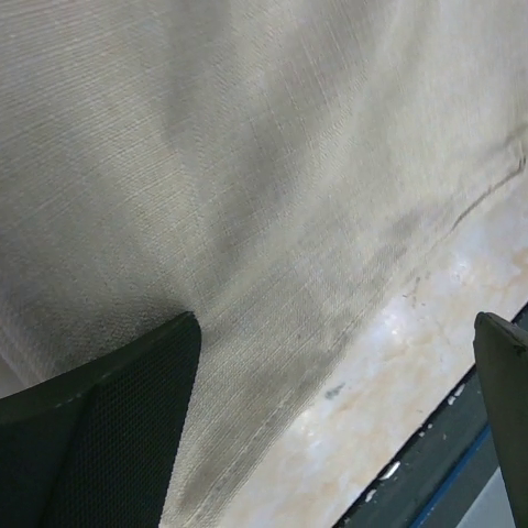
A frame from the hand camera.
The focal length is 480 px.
How much further along its pointing direction must the tool tip go to reach the level of the cloth at (144, 160)? I need it in inches. Leave out the unit.
0.9
In which lateral direction, left or right, does the cloth at (144, 160) sit relative to the gripper?
left
